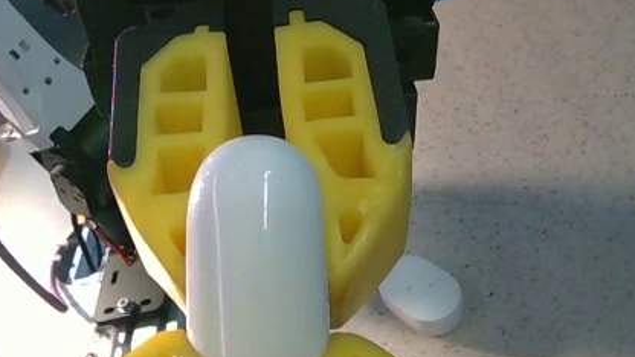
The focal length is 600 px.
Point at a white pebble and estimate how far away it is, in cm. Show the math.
Position in the image: (422, 295)
Opposite edges: (405, 324), (444, 270)
Apparent size = sqrt((444 - 405)^2 + (324 - 270)^2) = 67 px
True size ≈ 4.4 cm
Depth = focal length * true size / apparent size = 600 * 4.4 / 67 = 39.4 cm
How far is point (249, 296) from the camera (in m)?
0.081
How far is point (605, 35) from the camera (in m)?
0.530
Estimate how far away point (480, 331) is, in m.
0.381
